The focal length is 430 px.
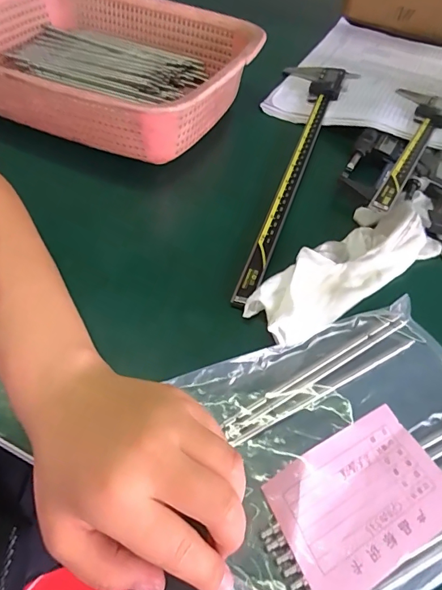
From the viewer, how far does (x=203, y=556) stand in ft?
0.658

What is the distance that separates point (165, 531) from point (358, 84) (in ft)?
1.663

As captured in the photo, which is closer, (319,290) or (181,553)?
(181,553)

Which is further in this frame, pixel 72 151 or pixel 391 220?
pixel 72 151

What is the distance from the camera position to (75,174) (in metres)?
0.391

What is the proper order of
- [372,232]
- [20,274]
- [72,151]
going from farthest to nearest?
1. [72,151]
2. [372,232]
3. [20,274]

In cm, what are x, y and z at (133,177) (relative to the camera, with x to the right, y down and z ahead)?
(-8.1, -11.0, 39.5)

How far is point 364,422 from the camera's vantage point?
0.261 metres

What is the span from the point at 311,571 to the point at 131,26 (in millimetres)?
528

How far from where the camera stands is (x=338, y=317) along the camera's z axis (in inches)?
12.15

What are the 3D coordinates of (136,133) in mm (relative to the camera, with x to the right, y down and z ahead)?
(-69, -135, 348)

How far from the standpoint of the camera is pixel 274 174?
432 mm

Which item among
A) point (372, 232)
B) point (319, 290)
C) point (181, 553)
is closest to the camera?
point (181, 553)

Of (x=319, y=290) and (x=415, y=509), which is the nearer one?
(x=415, y=509)

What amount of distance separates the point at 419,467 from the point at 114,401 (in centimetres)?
17.5

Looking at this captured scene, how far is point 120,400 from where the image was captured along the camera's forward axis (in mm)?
224

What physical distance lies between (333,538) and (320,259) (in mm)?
181

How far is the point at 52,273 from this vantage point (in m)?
0.281

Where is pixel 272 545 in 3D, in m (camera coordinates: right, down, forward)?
(0.027, 0.126, 0.229)

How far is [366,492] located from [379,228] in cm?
20.2

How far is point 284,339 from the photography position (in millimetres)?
288

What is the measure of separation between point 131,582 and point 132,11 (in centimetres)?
51.8

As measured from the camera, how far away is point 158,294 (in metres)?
0.333
